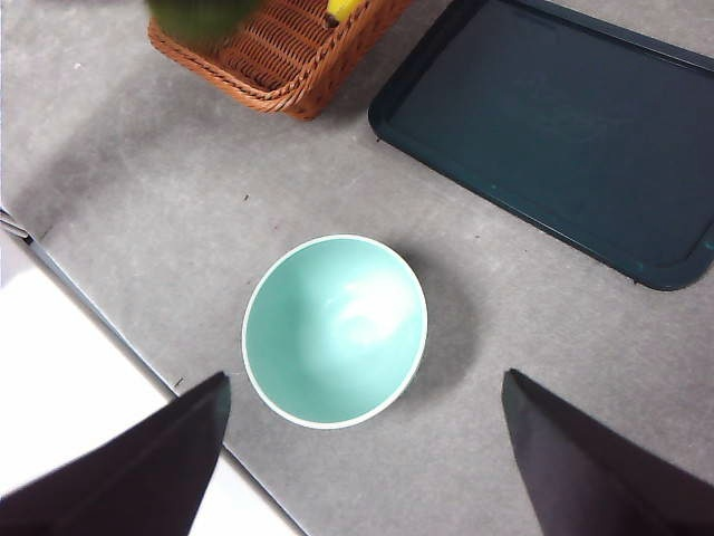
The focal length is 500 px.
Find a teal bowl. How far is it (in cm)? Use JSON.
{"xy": [336, 328], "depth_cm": 36.2}
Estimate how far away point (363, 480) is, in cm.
32.6
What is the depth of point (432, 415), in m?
0.328
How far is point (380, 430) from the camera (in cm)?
33.4
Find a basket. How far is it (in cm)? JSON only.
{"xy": [280, 57], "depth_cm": 46.0}
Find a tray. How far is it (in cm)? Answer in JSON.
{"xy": [558, 124], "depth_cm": 36.9}
